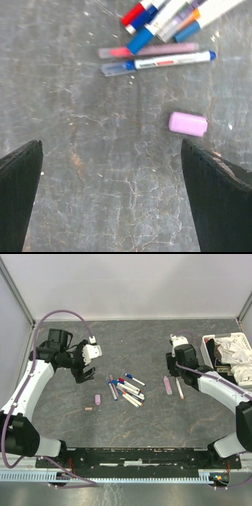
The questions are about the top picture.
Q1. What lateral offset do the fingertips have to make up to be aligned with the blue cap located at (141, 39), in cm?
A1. right: 3.4 cm

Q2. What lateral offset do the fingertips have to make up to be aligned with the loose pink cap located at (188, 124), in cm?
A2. right: 8.8 cm

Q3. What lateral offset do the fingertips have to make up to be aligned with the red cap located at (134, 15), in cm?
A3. right: 2.7 cm

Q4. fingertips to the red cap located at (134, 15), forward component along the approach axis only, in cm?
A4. 19.8 cm

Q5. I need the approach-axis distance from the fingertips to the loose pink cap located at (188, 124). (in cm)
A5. 9.3 cm

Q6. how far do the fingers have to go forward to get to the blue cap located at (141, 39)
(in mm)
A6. 164 mm

